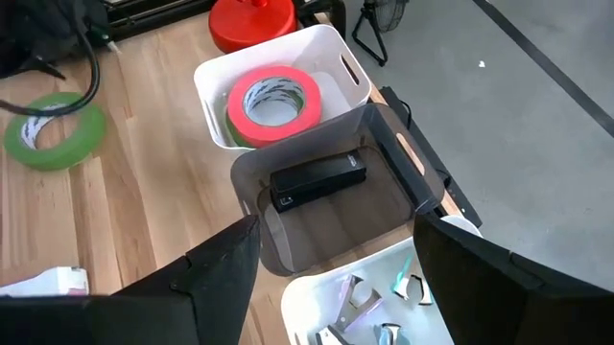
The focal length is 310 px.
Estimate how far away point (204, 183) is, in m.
0.416
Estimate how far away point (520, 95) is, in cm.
151.6
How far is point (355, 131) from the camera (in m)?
0.400
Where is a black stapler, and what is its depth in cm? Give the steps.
Position in the image: (317, 182)
Edge pixels: (271, 195), (360, 161)
Span in pixels = sqrt((360 - 271)**2 + (195 - 161)**2) = 95 px
True span ~ 11.4 cm
Depth = focal length * true span / span in pixels = 310 * 11.4 / 95 = 37.2 cm
